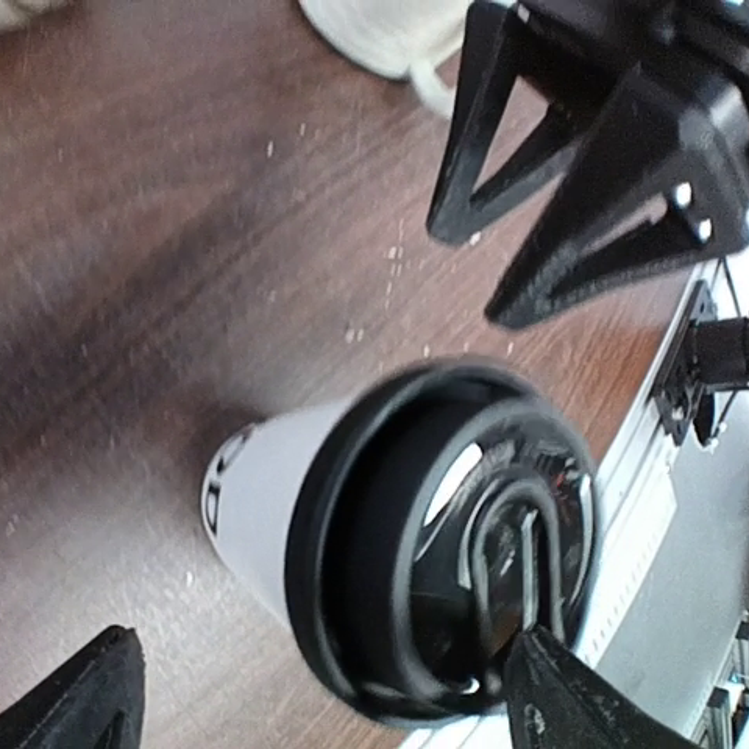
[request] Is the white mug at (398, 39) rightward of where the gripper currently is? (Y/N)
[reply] Y.
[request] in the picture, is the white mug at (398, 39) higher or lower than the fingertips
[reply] Higher.
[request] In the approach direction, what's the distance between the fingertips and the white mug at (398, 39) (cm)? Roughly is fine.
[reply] 21 centimeters.
